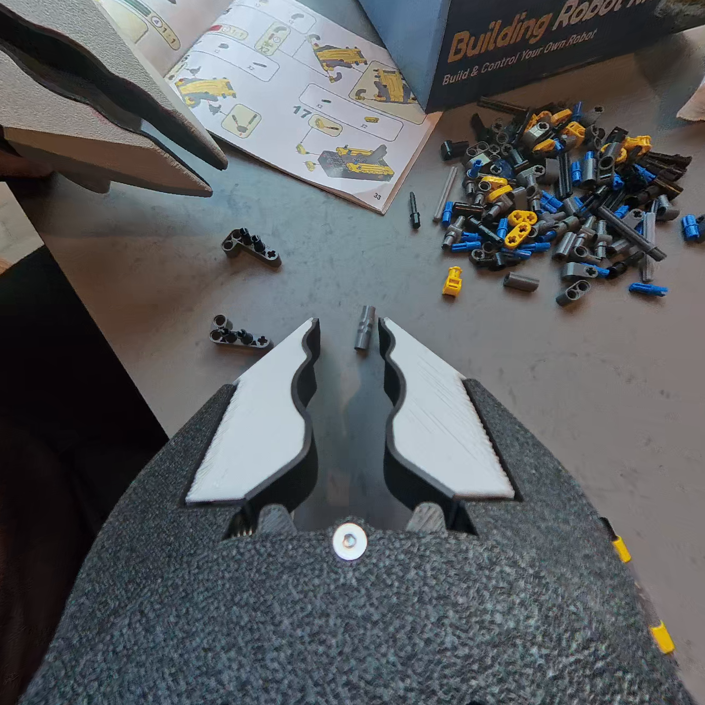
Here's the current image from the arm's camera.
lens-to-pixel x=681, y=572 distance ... 12.9cm
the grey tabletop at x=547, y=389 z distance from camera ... 15.1cm
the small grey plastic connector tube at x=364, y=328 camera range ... 15.3cm
